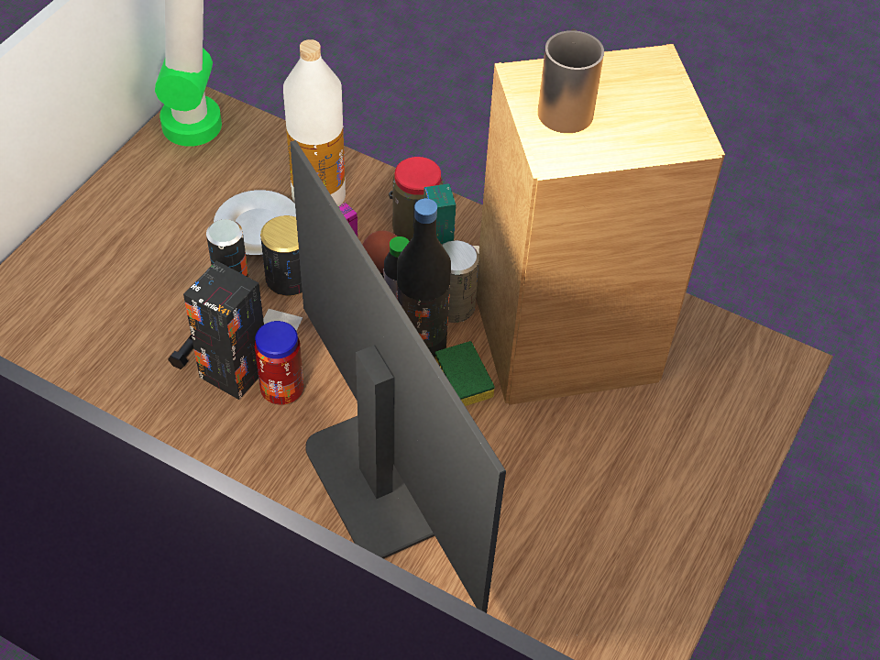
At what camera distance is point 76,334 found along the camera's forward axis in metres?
1.958

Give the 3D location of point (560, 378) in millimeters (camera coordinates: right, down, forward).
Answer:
(173, 69, 1875)

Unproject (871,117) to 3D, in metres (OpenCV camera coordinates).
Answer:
(1.080, -0.531, 3.265)

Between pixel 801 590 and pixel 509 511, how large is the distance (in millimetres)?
915

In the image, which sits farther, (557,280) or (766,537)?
(766,537)

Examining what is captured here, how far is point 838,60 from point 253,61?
4.968 feet

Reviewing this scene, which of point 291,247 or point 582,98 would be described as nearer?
point 582,98

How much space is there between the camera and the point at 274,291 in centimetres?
201.1

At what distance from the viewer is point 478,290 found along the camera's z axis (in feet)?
6.528

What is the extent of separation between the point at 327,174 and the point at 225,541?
30.26 inches

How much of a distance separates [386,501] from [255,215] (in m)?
0.577

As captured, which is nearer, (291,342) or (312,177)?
(312,177)

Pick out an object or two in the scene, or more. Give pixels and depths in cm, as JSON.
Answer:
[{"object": "sponge", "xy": [466, 372], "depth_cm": 190.3}, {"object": "box", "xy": [225, 327], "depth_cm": 176.3}]

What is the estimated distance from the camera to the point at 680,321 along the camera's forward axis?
2.010 m

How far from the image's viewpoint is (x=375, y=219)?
2120 mm

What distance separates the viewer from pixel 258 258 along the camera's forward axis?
2062 millimetres

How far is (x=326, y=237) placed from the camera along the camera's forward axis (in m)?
1.641

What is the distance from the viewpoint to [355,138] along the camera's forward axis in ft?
10.369
